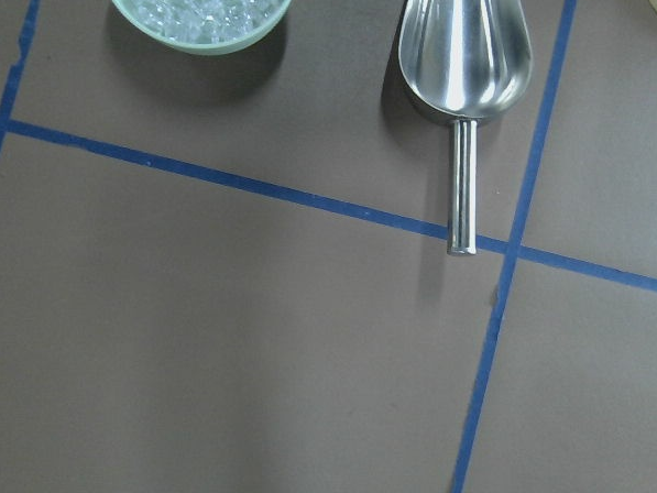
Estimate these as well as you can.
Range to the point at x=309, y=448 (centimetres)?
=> Approximately 38.6 centimetres.
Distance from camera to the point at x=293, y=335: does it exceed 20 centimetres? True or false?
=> True.
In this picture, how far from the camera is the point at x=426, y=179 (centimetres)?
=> Approximately 39.8 centimetres.
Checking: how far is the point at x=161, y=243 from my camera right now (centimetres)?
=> Approximately 38.4 centimetres.
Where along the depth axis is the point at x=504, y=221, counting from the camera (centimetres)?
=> Approximately 40.1 centimetres.
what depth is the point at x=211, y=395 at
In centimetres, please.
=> Approximately 38.3 centimetres.
